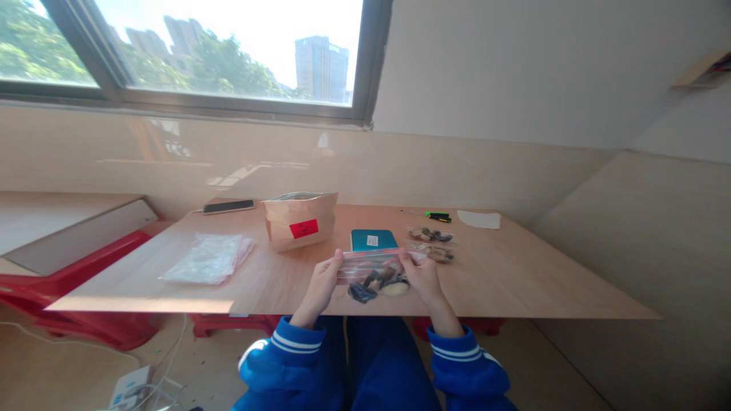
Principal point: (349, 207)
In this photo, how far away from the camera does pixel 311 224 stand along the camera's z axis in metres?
0.449

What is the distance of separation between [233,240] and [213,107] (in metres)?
0.542

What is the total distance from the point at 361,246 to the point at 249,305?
29.5 centimetres

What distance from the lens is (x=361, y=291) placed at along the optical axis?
0.297 meters

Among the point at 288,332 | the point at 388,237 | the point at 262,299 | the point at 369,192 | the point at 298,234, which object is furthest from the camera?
the point at 369,192

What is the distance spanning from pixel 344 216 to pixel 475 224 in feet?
1.617

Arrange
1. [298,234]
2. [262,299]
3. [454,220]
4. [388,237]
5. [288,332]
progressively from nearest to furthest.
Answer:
[288,332], [262,299], [298,234], [388,237], [454,220]

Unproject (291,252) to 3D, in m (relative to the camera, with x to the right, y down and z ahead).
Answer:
(-0.161, 0.168, 0.509)

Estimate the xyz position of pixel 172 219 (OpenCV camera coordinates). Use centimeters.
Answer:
(-76.3, 7.6, 79.1)

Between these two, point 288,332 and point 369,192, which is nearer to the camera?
point 288,332

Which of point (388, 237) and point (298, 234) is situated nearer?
point (298, 234)

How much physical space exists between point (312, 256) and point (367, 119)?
0.573m

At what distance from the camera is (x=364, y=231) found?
1.857ft

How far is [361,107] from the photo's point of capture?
552 millimetres

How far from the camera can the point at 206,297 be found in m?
0.365

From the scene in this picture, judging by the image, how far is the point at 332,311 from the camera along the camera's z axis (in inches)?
14.26

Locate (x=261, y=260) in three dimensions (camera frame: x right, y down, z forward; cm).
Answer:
(-22.4, 18.3, 46.7)

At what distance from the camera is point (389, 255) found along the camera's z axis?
0.333m

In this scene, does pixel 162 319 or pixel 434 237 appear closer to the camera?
pixel 434 237

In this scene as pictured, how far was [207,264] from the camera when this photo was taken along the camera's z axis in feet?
1.395

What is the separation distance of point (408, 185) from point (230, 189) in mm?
817

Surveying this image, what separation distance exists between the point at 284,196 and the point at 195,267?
0.961 ft

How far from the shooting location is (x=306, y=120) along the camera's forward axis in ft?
1.893
